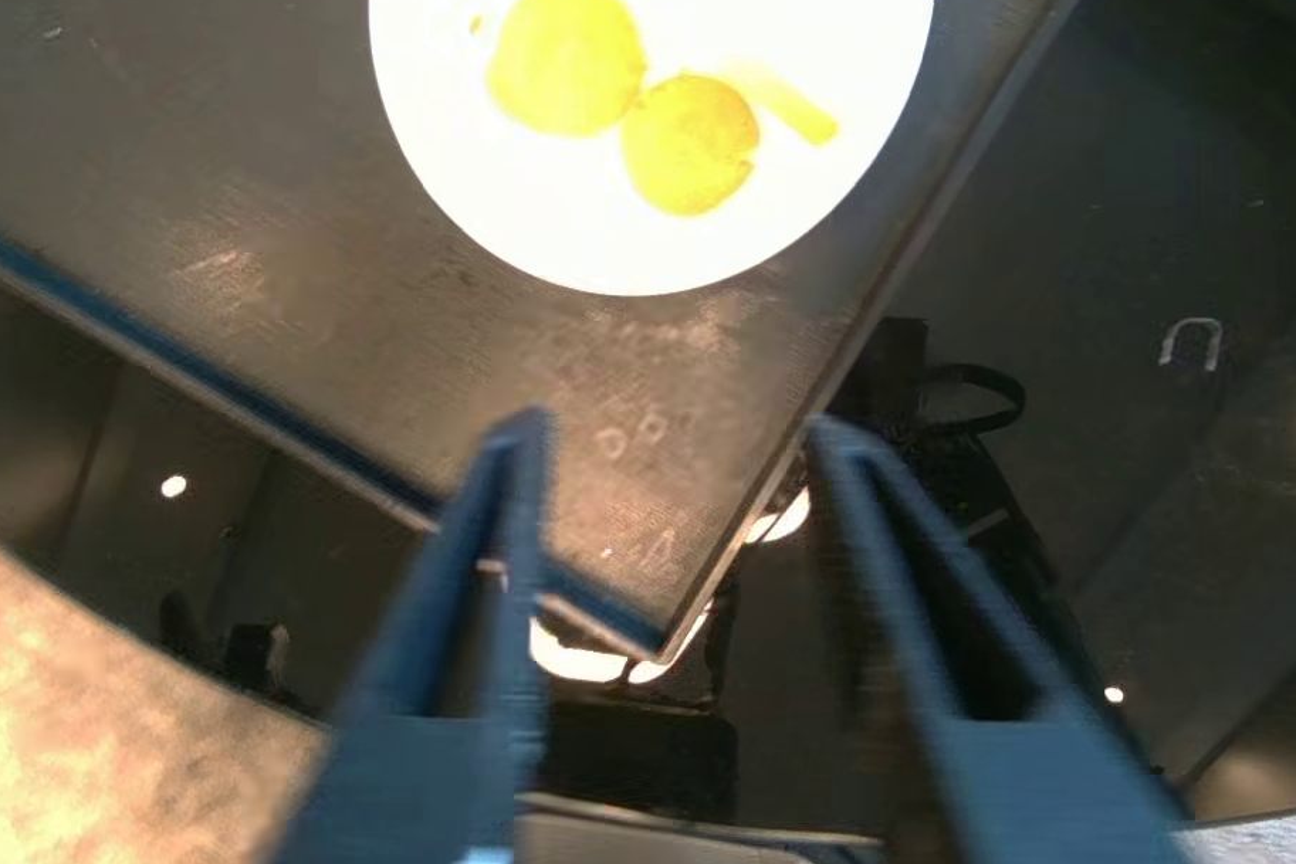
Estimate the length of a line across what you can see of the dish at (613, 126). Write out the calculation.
Actual size ~ 11.0 cm
Endpoints: (391, 126), (893, 126)
Size in pixels = 893 - 391 = 502 px
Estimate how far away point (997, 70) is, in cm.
21.6
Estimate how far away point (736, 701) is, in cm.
27.6
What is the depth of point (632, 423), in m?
0.26
